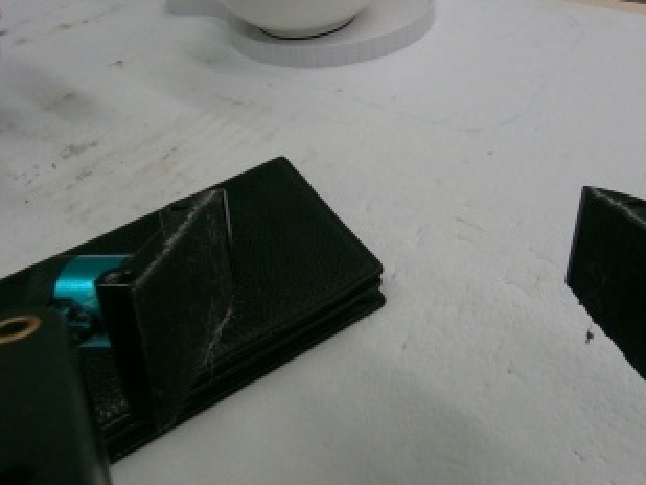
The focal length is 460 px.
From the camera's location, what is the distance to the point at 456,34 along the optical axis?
1.085ft

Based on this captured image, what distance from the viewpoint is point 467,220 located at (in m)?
0.20

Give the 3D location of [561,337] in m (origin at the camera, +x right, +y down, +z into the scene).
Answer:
(0.086, 0.034, 0.156)

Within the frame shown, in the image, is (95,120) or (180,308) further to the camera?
(95,120)

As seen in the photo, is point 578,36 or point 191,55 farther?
point 191,55

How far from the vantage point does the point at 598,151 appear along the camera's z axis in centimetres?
22.0

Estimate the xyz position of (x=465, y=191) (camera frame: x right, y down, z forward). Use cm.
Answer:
(6.9, -2.5, 21.5)

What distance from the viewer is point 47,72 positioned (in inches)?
14.73

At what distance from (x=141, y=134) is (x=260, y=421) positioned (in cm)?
20.7

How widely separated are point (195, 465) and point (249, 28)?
1.013 feet

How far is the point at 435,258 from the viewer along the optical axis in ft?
0.62

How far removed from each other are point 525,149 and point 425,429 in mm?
157

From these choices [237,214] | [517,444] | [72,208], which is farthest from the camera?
[72,208]

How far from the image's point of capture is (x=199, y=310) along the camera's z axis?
0.09 meters

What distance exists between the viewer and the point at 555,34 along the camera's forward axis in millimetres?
311

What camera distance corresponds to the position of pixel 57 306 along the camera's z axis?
0.271ft

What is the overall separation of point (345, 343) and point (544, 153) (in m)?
0.15

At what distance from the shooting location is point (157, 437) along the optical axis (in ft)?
0.52

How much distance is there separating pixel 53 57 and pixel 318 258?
1.134ft

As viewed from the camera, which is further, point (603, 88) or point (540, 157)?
point (603, 88)

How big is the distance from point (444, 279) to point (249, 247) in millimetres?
80

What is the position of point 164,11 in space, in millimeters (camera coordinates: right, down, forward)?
(-147, -216, 437)

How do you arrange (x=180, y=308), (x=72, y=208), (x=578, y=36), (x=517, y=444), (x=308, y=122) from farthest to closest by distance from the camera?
(x=578, y=36), (x=308, y=122), (x=72, y=208), (x=517, y=444), (x=180, y=308)
